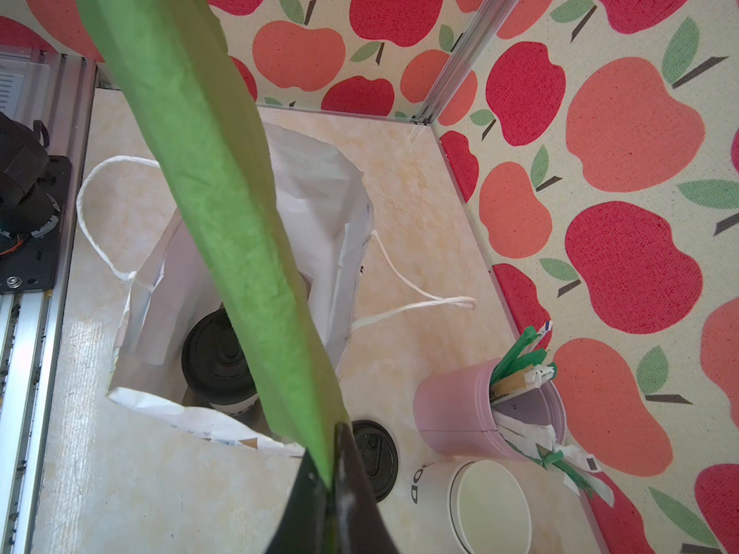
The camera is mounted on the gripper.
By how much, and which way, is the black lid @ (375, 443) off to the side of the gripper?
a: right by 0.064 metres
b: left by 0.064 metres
a

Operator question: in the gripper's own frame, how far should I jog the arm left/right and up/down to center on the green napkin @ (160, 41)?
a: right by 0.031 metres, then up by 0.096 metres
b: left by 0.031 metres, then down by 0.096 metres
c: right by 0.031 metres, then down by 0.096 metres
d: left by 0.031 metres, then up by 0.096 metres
d

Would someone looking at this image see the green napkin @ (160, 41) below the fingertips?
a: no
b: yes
a

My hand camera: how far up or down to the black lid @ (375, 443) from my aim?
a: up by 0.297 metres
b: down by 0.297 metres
b

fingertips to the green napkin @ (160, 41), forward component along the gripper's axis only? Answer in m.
0.008 metres

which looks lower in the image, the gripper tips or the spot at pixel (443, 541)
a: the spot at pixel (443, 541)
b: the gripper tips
a

